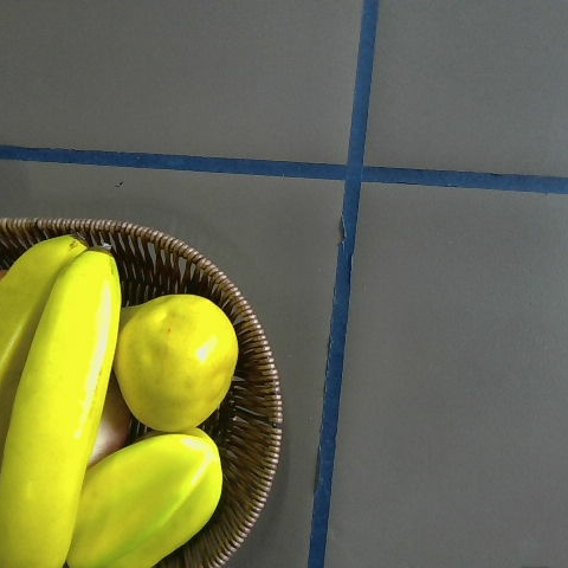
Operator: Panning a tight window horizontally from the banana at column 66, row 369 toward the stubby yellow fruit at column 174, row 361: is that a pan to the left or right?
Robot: right
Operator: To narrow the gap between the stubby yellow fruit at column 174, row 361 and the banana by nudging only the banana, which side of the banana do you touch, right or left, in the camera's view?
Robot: left
